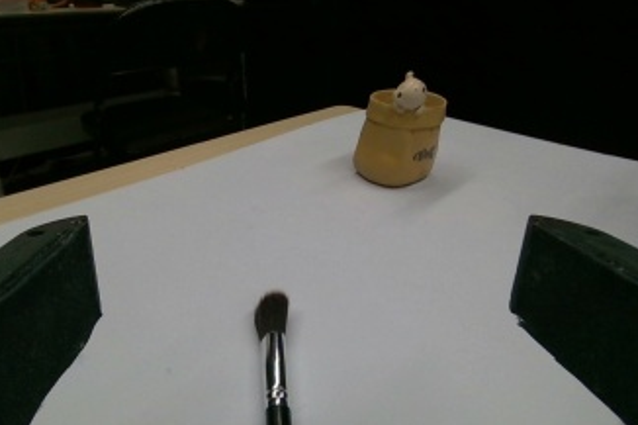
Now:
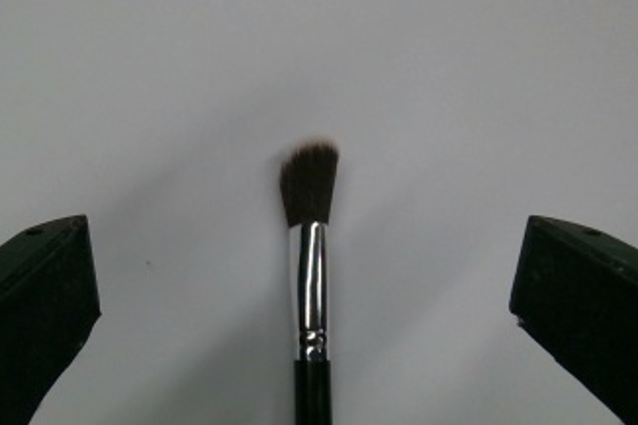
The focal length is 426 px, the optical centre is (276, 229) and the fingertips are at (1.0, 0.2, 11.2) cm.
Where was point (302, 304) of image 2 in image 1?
[269, 375]
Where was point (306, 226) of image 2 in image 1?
[270, 334]
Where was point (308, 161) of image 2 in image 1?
[268, 300]
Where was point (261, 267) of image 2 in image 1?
[241, 365]
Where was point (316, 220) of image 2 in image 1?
[276, 330]
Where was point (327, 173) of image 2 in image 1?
[282, 307]
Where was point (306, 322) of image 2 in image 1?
[272, 385]
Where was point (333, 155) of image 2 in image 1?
[285, 299]
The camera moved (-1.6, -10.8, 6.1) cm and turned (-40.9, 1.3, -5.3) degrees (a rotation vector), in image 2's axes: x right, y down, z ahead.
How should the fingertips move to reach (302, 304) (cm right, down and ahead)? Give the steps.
Same point in image 1: (269, 375)
Lens distortion: small
Corrected for the turn = (269, 375) rotated by (40.9, -1.3, 5.3) degrees = (260, 56)
Shift in y = 56 - 304 = -248 px
Pixels from centre = 56 - 229 = -173 px
Depth = (focal length * move down - pixels from centre * move ahead) / shift = (426 * (-10.8) - (-173) * 6.1) / (-248) = (-4600.8 - (-1055.3)) / (-248) = -3545.5 / (-248) = 14.3 cm
Right of the camera = (x - centre x) * depth / focal length = (302 - 276) * 14.3 / 426 = 0.9 cm
Down from the camera = (y - centre y) * depth / focal length = (304 - 229) * 14.3 / 426 = 2.5 cm
From the fingertips = (right, down, depth) - fingertips = (0.9, 2.5, 14.3) - (1.0, 0.2, 11.2) = (-0.1, 2.3, 3.1) cm
Between the fingers? no
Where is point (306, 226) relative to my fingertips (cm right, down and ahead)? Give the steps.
Same point in image 1: (270, 334)
Lens distortion: small
Corrected for the turn = (270, 334) rotated by (40.9, -1.3, 5.3) degrees = (264, 10)
Shift in y = 10 - 226 = -216 px
Pixels from centre = 10 - 229 = -219 px
Depth = (focal length * move down - pixels from centre * move ahead) / shift = (426 * (-10.8) - (-219) * 6.1) / (-216) = (-4600.8 - (-1335.9)) / (-216) = -3264.9 / (-216) = 15.1 cm
Right of the camera = (x - centre x) * depth / focal length = (306 - 276) * 15.1 / 426 = 1.1 cm
Down from the camera = (y - centre y) * depth / focal length = (226 - 229) * 15.1 / 426 = -0.1 cm
From the fingertips = (right, down, depth) - fingertips = (1.1, -0.1, 15.1) - (1.0, 0.2, 11.2) = (0.1, -0.3, 3.9) cm
Between the fingers? no
